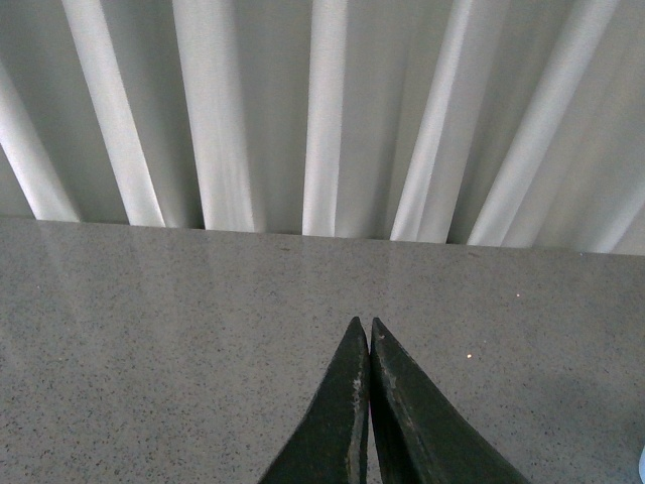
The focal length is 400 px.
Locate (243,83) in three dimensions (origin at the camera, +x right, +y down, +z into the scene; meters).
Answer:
(-0.098, -0.204, 0.497)

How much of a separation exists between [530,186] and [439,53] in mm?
230

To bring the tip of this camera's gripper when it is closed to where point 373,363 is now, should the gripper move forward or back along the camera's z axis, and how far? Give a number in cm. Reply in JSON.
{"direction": "back", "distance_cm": 1.8}

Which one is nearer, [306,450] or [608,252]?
[306,450]

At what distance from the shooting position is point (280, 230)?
0.663 m

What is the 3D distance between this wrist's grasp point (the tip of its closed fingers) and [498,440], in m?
0.334

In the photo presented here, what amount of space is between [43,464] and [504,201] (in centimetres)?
59.5

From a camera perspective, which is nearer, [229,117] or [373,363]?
[373,363]

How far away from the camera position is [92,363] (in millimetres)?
411

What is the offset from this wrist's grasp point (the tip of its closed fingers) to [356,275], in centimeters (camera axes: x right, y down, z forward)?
(3.7, 1.7, 45.3)

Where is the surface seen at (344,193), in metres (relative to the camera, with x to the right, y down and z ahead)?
(0.031, -0.079, 0.584)

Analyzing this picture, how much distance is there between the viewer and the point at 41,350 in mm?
424

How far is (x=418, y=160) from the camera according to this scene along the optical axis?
54.7 cm

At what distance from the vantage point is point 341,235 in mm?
636

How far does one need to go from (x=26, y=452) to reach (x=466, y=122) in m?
0.569

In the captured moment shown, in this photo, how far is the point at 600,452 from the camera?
1.160ft

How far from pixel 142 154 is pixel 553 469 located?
1.909 feet

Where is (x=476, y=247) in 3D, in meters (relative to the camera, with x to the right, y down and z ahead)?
(0.240, -0.001, 0.628)

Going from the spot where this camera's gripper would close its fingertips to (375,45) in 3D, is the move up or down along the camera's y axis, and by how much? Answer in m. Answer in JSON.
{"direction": "up", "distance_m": 0.260}

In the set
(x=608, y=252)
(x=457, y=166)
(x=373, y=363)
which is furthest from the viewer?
(x=608, y=252)

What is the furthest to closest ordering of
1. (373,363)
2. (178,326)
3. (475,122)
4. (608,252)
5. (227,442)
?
(608,252)
(475,122)
(178,326)
(227,442)
(373,363)

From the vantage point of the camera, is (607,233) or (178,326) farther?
(607,233)

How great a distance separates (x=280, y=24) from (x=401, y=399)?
0.505m

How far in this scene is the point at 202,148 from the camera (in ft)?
1.802

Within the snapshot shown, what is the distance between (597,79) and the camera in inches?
18.66

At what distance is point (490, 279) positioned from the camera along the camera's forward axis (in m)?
0.558

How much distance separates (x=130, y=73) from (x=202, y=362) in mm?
360
